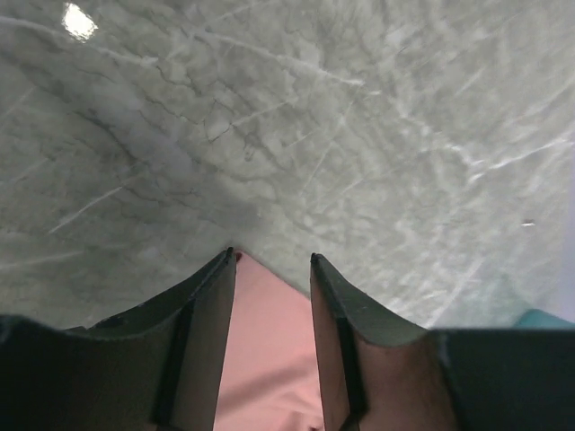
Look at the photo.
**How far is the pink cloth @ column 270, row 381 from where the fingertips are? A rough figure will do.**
Close to 0.15 m.

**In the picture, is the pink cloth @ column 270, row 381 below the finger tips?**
Yes.

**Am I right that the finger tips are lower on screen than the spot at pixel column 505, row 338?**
No.

